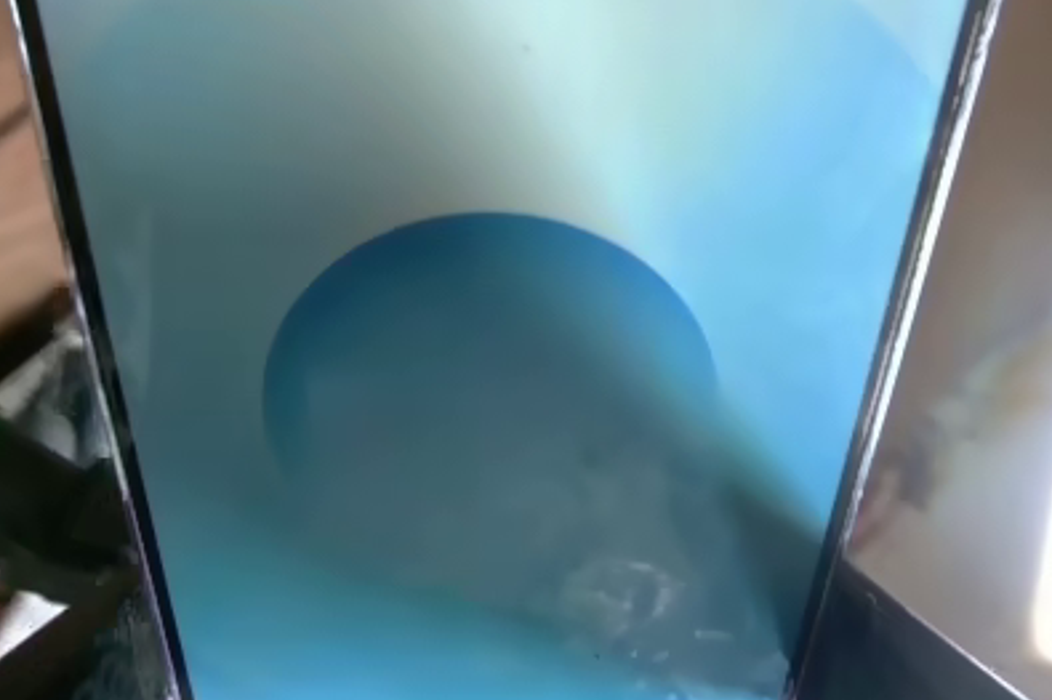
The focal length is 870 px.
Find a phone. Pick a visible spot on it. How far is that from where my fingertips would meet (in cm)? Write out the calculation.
Where the fingertips would meet: pixel (472, 606), depth ≈ 9.5 cm
Phone: pixel (499, 110), depth ≈ 6.7 cm
Forward = object depth − fingertip depth = 6.7 − 9.5 = -2.8 cm
Right of the fingertips ≈ 0.2 cm
Down from the fingertips ≈ -4.8 cm
Straight-line distance = √(forward² + right² + down²) = √((-2.8)² + 0.2² + (-4.8)²) = 5.6 cm
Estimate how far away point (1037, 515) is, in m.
2.252
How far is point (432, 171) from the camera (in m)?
0.069
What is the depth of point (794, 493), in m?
0.081
